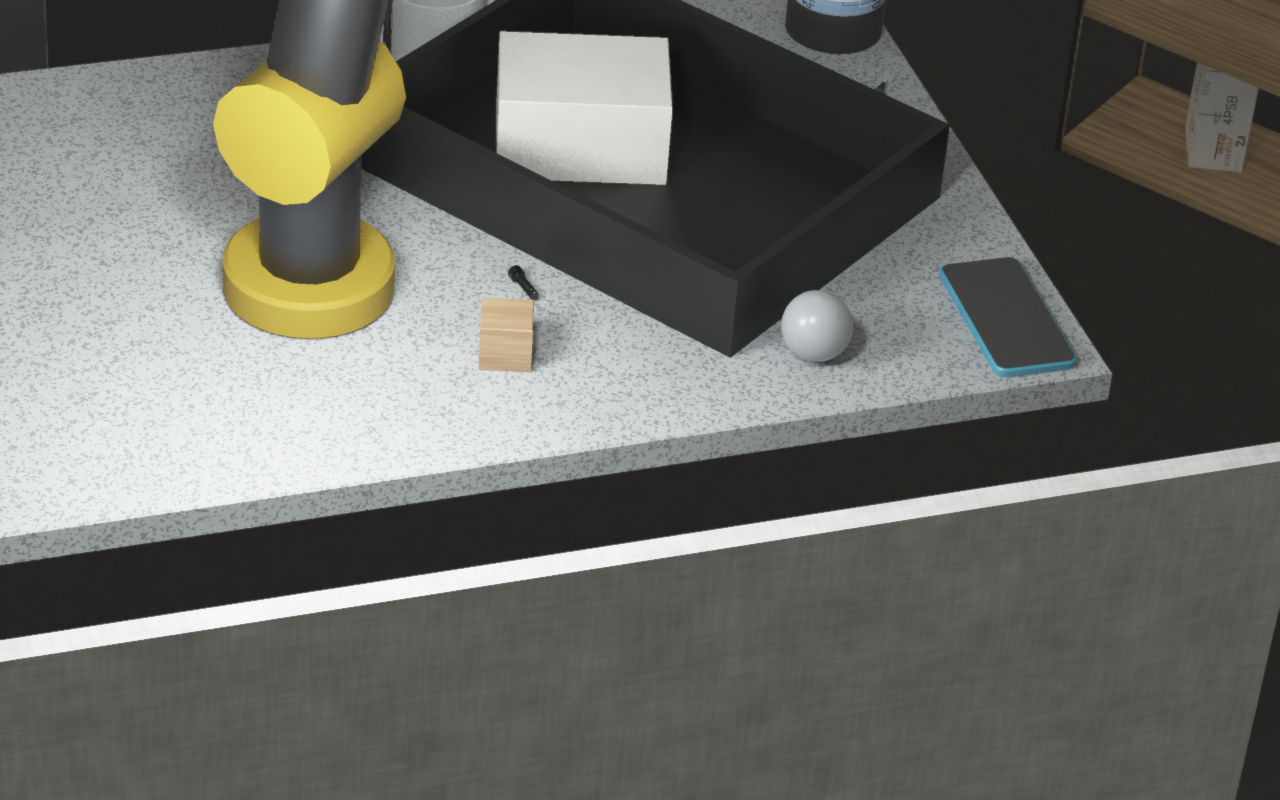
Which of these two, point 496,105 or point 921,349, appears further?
point 496,105

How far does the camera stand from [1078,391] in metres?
2.909

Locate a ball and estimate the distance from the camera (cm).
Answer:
[817, 325], 285.4 cm

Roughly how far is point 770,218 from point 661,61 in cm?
16.6

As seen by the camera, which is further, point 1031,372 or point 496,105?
point 496,105

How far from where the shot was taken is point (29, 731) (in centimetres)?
239.5

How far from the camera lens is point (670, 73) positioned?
10.498ft

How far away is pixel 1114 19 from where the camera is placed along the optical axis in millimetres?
4366

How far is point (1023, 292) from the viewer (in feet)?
9.743

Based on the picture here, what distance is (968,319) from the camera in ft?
9.638

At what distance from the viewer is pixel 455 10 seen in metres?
3.127

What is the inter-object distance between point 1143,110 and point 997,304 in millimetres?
1681

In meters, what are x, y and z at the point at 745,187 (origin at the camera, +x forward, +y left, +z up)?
(3.072, -0.089, 0.179)

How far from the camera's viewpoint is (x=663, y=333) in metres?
2.909

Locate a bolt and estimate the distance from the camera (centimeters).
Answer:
(522, 281), 293.6 centimeters

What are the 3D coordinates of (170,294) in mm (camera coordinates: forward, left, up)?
(2908, 376, 84)

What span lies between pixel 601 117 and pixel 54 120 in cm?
47.1

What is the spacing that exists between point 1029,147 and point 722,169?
58.54 inches

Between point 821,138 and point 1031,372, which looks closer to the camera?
point 1031,372
